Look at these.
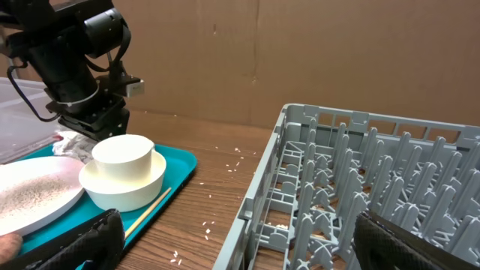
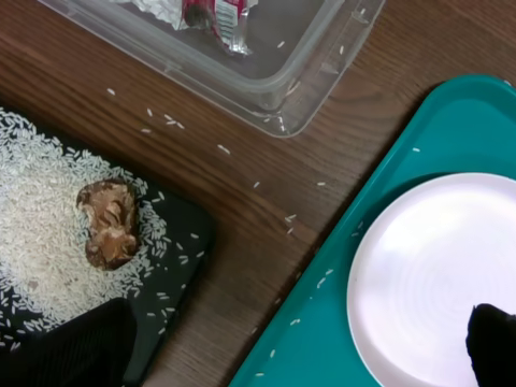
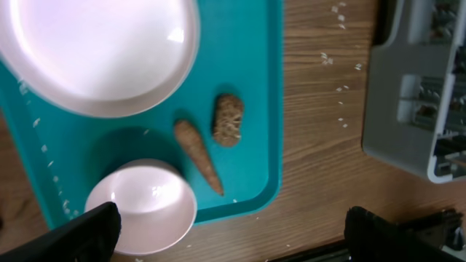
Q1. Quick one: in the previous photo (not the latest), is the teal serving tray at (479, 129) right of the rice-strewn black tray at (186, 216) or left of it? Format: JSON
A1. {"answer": "right"}

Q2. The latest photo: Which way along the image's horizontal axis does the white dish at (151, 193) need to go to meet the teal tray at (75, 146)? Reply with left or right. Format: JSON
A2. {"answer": "left"}

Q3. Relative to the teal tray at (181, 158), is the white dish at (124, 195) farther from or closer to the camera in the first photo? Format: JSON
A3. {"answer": "closer"}

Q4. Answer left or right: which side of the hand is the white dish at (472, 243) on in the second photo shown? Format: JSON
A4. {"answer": "right"}

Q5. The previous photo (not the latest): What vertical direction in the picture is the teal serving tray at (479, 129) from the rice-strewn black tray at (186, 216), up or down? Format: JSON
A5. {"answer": "up"}

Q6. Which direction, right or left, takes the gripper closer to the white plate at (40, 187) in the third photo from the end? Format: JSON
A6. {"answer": "left"}

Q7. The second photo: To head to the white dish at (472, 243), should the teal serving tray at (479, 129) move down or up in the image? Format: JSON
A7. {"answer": "down"}

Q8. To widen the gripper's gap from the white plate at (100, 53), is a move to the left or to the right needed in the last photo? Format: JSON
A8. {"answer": "right"}

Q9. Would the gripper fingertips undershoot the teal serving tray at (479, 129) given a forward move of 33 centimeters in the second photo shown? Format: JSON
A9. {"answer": false}

